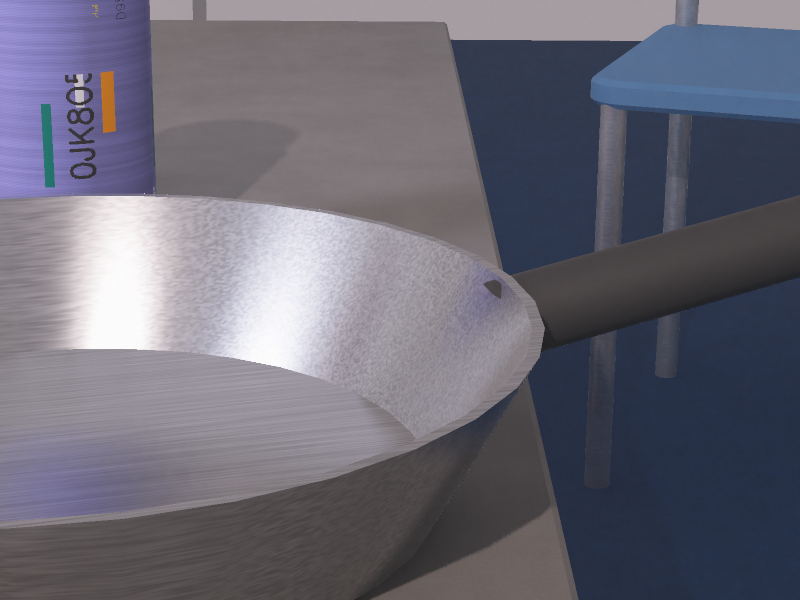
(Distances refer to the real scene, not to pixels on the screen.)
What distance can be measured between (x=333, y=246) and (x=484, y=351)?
0.275 feet

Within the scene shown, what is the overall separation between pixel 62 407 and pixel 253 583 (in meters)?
0.149

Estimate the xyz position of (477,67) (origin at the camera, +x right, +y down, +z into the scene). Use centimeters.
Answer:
(19.6, -58.7, 443.8)

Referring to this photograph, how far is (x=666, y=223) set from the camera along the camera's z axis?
2.243 metres

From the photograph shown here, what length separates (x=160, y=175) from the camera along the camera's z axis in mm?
756

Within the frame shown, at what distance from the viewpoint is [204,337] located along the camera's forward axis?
0.524 meters

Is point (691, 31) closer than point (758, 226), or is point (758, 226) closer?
point (758, 226)

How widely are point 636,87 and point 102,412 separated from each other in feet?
4.571

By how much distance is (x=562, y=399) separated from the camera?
2224mm

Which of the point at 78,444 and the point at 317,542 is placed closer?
the point at 317,542

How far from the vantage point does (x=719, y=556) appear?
70.92 inches

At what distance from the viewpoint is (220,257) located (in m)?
0.528

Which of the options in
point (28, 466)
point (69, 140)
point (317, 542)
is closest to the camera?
point (317, 542)

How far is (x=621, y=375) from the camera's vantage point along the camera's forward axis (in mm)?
2309

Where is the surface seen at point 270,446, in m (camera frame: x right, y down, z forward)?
(-0.034, 0.038, 0.455)

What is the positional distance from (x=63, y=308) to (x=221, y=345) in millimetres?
50

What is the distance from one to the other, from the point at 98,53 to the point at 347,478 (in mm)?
277

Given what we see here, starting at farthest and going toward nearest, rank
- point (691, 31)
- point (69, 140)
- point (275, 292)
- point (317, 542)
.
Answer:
point (691, 31)
point (69, 140)
point (275, 292)
point (317, 542)

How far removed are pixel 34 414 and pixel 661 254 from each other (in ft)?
0.569

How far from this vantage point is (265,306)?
0.520m

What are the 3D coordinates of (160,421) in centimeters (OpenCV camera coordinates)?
(-6.4, 3.3, 47.1)

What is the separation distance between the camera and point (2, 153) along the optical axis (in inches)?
23.00
